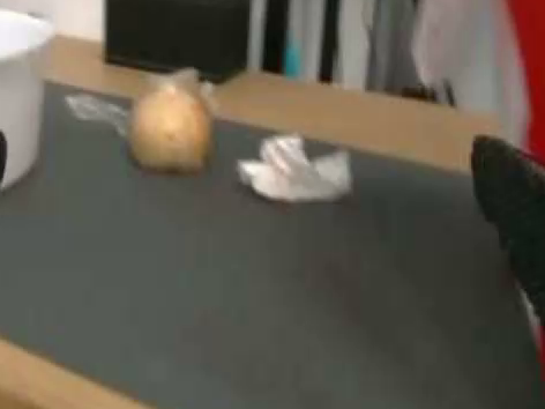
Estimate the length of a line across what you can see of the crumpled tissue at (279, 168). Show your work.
Physical size ≈ 10.5 cm
Opposite edges: (237, 168), (350, 168)
Size in the image = 350 − 237 = 113 px
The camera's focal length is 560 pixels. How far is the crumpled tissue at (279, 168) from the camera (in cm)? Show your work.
Depth = focal length × physical size ÷ size in the image = 560 × 10.5 ÷ 113 = 52.0 cm
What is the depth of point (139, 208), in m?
0.46
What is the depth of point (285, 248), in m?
0.42
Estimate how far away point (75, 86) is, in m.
0.78
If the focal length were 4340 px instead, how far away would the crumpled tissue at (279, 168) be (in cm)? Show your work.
Depth = focal length × physical size ÷ size in the image = 4340 × 10.5 ÷ 113 = 403.3 cm
